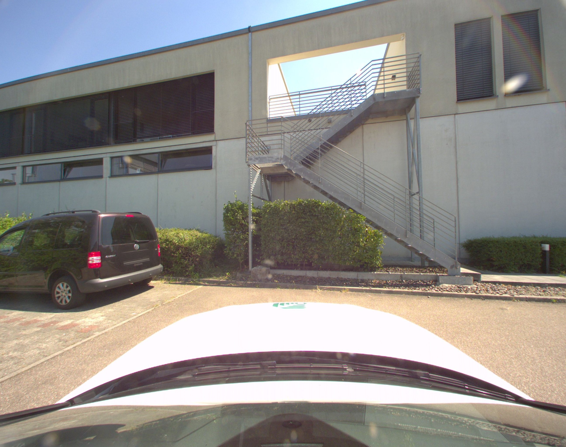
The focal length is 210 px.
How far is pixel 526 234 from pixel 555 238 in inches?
41.9

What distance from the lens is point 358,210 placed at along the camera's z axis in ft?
17.6

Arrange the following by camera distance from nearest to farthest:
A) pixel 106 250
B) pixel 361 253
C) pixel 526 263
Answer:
pixel 106 250 < pixel 361 253 < pixel 526 263

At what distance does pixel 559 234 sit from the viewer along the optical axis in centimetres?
628

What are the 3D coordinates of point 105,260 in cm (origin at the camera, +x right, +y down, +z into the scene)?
(-353, 74, 412)

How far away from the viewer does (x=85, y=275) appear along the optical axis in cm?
398

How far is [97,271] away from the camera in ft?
13.0

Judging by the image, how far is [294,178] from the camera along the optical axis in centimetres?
804

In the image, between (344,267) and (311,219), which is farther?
(344,267)

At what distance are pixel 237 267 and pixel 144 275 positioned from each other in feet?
7.90

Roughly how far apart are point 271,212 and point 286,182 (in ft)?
8.65

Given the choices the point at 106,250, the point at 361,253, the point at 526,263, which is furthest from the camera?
the point at 526,263

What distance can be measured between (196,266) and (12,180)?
16.0 m

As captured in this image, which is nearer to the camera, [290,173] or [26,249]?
[26,249]

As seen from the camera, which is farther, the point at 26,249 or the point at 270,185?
the point at 270,185

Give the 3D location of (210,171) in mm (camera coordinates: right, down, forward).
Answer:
(-3216, -2094, 8868)

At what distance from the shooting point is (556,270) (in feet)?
17.3

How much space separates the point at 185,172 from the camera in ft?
29.8

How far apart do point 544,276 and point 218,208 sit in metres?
9.67

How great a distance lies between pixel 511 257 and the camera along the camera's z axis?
553 cm

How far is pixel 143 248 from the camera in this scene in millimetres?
4822

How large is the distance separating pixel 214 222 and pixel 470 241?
28.9ft

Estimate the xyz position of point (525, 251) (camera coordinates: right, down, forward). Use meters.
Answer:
(6.14, 0.73, 5.46)
